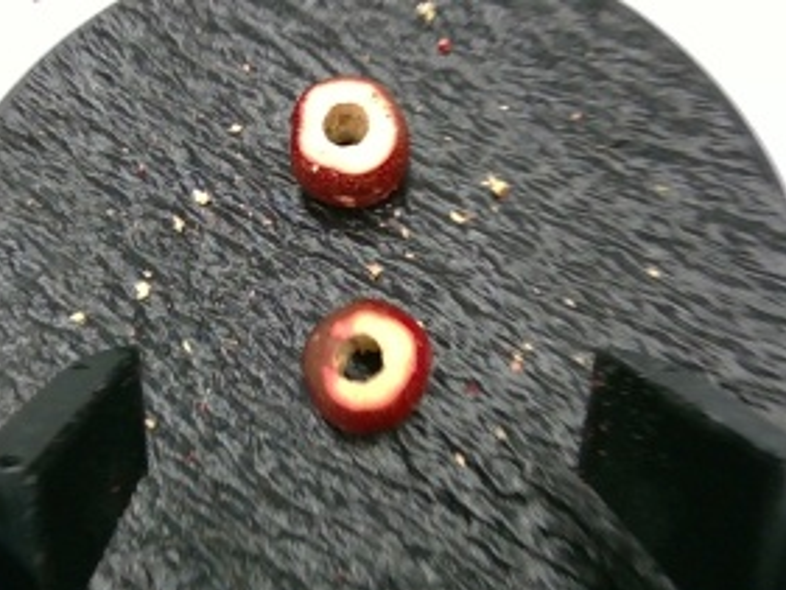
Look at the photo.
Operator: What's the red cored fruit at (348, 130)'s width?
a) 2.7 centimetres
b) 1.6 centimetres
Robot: a
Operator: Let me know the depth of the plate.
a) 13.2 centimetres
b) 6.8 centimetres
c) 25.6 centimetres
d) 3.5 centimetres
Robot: a
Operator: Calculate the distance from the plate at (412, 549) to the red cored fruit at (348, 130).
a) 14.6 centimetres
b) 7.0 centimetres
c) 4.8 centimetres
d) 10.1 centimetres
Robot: d
